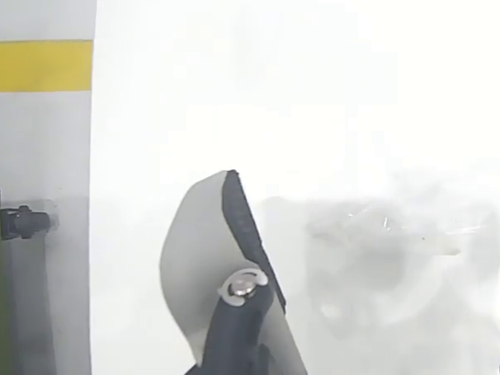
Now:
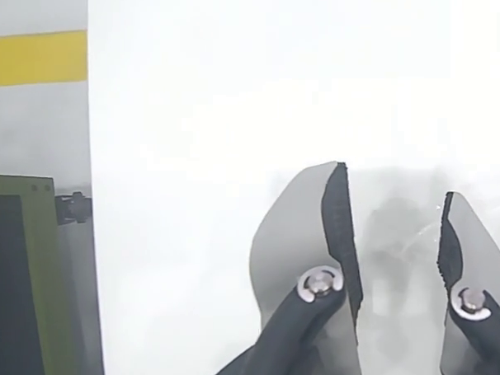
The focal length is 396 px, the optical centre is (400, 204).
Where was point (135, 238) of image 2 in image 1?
[128, 215]
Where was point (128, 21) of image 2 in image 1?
[134, 13]
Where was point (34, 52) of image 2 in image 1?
out of view
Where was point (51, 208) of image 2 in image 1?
out of view
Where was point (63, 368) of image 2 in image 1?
out of view
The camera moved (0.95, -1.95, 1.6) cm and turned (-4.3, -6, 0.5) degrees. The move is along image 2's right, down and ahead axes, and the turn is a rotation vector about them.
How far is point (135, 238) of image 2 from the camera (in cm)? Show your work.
Match in image 1: (128, 215)
Lens distortion: too large to triangulate
Estimated depth ~ 14.6 cm
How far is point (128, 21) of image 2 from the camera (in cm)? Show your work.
Match in image 1: (134, 13)
Lens distortion: too large to triangulate
Estimated depth ~ 14.2 cm
